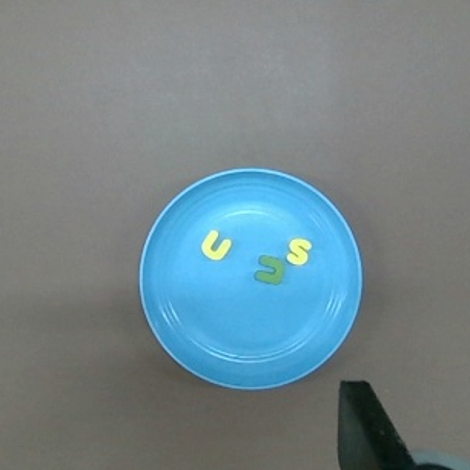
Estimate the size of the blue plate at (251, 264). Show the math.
Actual size: about 19.8 cm
Edges: (140, 279), (361, 279)
Size in the image = 361 - 140 = 221 px
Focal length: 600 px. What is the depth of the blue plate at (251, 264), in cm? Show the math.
Distance = focal length * actual size / size in the image = 600 * 19.8 / 221 = 53.8 cm
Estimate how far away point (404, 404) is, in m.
0.55
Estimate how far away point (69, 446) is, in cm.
55.8
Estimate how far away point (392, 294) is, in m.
0.55
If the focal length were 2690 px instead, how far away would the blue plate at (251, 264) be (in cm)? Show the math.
Distance = focal length * actual size / size in the image = 2690 * 19.8 / 221 = 241.0 cm
